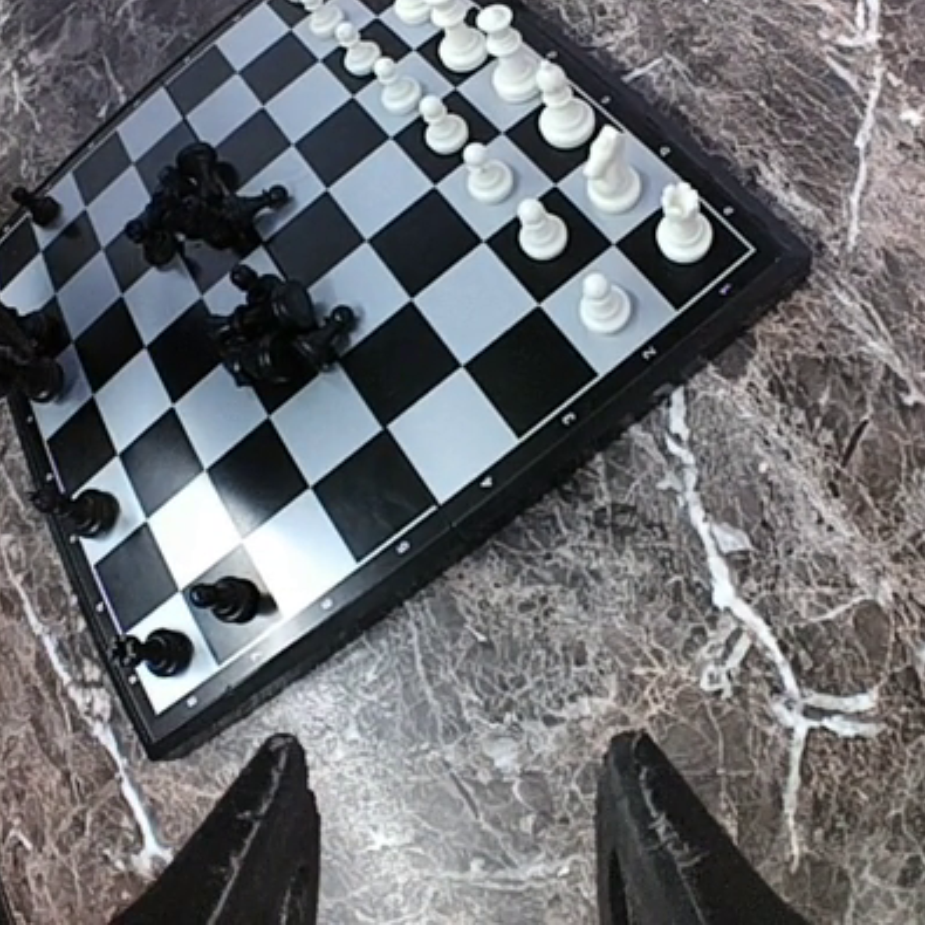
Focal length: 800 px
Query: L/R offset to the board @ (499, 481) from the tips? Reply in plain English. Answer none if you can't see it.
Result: Centering the tool tip on the board @ (499, 481) calls for a sideways translation of 1.3 cm right.
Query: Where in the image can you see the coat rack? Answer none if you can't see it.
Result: none
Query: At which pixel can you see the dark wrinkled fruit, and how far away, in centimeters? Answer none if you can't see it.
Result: none
